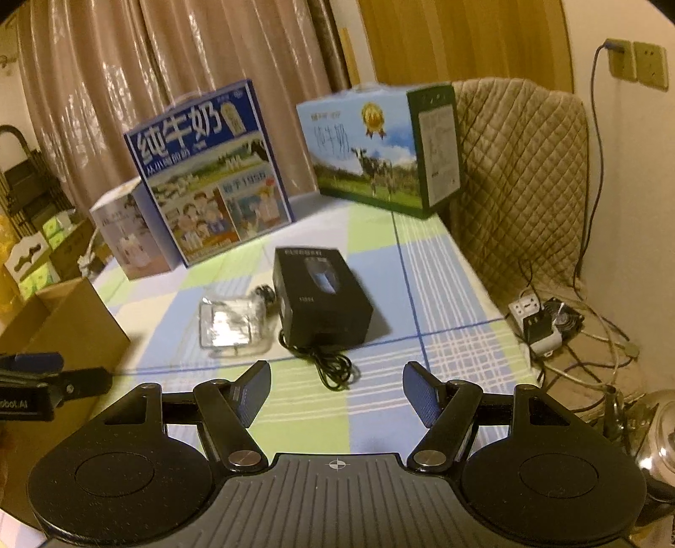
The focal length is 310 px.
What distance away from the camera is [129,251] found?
20.69 inches

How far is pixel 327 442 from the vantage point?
9.51 inches

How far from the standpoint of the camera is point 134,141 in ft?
1.27

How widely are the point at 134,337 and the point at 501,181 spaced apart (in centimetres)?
75.5

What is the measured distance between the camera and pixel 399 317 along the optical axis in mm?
335

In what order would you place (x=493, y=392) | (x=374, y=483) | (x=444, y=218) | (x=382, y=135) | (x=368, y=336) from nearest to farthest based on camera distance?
(x=374, y=483) < (x=493, y=392) < (x=368, y=336) < (x=382, y=135) < (x=444, y=218)

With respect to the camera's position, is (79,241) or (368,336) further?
(79,241)

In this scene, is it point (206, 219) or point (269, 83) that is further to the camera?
point (269, 83)

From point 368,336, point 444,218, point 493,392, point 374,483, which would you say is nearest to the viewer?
point 374,483

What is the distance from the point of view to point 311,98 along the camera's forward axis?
1.22 m

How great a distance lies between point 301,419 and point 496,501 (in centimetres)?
24.3

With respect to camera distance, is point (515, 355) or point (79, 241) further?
point (79, 241)

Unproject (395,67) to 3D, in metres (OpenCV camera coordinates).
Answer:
(0.117, -0.447, 0.505)

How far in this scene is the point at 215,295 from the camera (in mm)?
454

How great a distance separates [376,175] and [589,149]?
0.55 metres

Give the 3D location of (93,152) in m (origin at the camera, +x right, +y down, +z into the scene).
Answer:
(-1.387, -0.794, 1.261)

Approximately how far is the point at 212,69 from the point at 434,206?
1.32 meters

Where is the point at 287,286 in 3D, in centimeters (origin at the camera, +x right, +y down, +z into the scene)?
(-4.8, -0.6, 30.6)

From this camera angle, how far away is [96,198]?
1427 millimetres

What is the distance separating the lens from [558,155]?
52.9 centimetres

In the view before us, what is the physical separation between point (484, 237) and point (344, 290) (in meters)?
0.49

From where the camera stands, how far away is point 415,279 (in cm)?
37.6

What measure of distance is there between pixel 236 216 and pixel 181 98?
3.824 feet
